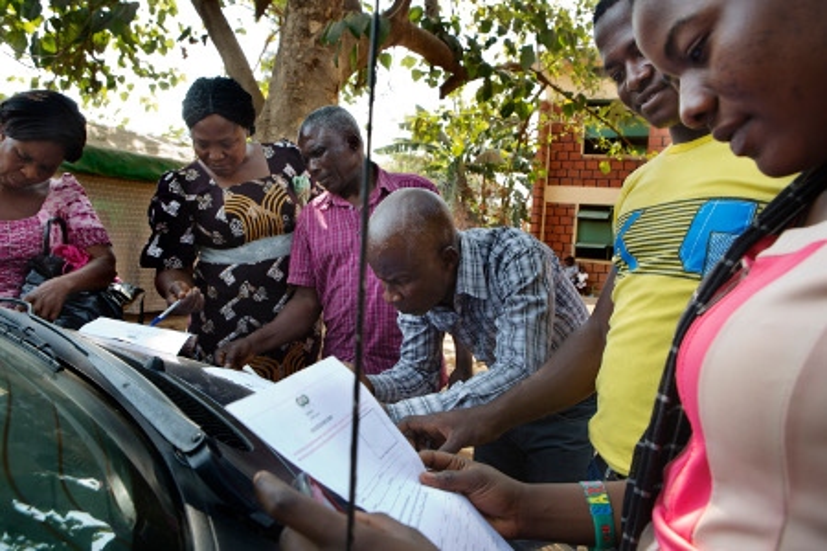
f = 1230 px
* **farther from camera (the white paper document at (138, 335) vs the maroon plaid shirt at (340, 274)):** the maroon plaid shirt
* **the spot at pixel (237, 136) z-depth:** 3.85 metres
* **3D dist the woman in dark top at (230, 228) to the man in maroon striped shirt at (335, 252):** 0.35 metres
